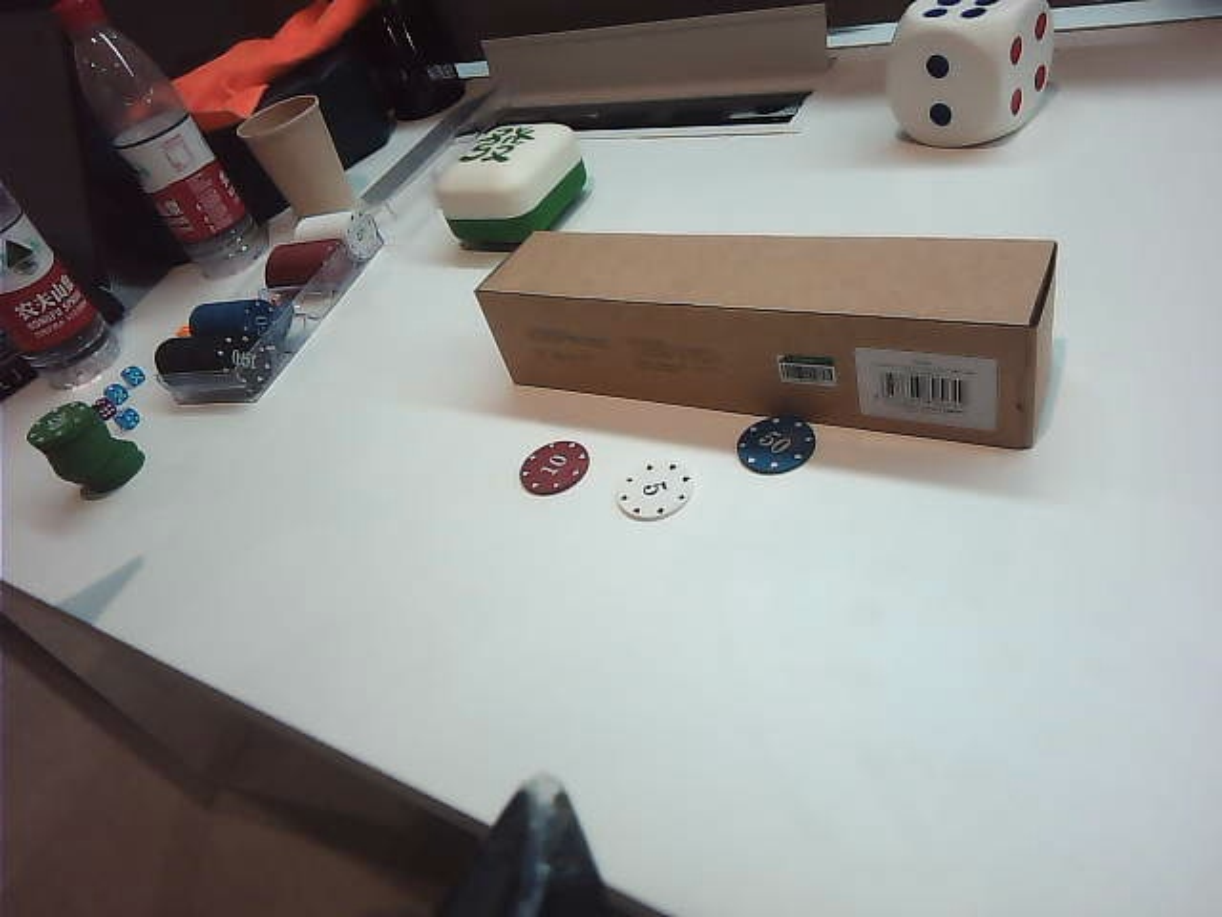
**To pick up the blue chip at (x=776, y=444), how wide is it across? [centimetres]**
Approximately 3.9 centimetres

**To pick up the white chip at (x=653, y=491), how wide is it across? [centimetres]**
Approximately 3.8 centimetres

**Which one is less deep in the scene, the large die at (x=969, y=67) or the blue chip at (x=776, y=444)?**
The blue chip

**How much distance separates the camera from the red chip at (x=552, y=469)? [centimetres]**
Approximately 46.2 centimetres

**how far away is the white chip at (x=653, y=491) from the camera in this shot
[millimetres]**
Approximately 428 millimetres

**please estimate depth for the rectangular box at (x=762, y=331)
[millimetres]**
Approximately 410 millimetres

